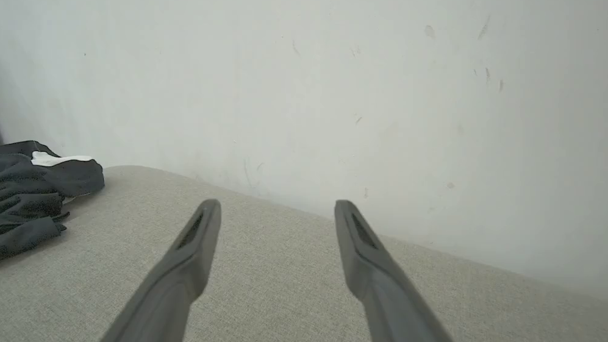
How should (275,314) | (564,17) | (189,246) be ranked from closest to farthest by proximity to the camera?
(189,246), (275,314), (564,17)

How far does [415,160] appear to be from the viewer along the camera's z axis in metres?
0.478

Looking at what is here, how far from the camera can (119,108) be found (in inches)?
30.14

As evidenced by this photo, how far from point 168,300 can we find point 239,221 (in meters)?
0.349

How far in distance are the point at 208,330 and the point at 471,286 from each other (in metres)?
0.277

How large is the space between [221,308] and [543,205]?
1.433ft

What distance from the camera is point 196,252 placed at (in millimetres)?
84

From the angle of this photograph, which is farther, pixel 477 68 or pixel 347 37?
pixel 347 37

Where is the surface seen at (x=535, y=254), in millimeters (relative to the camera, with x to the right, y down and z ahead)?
(334, 121, 455)

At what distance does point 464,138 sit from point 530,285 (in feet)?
0.642

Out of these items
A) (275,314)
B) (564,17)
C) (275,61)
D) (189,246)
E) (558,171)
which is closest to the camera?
(189,246)

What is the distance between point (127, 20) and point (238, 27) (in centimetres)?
31.3

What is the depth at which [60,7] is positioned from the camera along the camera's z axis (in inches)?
28.53

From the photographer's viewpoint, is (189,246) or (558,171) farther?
(558,171)

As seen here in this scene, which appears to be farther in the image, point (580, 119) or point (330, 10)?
point (330, 10)

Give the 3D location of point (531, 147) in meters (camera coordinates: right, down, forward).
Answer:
(0.293, -0.030, 0.406)

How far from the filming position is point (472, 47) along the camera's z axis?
390 millimetres

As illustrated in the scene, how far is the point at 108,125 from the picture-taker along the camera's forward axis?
2.710ft

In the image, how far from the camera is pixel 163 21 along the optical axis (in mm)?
589

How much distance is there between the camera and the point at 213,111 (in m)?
0.621

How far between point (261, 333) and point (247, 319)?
19 millimetres

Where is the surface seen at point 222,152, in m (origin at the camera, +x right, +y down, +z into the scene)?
(-0.181, -0.041, 0.656)

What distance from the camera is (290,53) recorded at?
1.633ft
